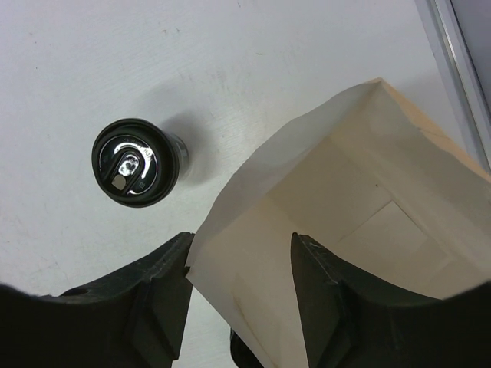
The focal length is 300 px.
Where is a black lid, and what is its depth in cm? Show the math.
Location: (135, 160)
Opposite edges: (102, 131), (166, 195)
Apparent size = sqrt((166 - 102)^2 + (195 - 131)^2) = 91 px
Real size: about 8.6 cm
Depth = focal length * real size / apparent size = 300 * 8.6 / 91 = 28.4 cm
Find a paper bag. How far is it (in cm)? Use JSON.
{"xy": [362, 175], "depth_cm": 36.0}
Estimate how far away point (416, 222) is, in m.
0.36
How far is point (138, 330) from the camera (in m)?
0.07
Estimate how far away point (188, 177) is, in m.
0.39
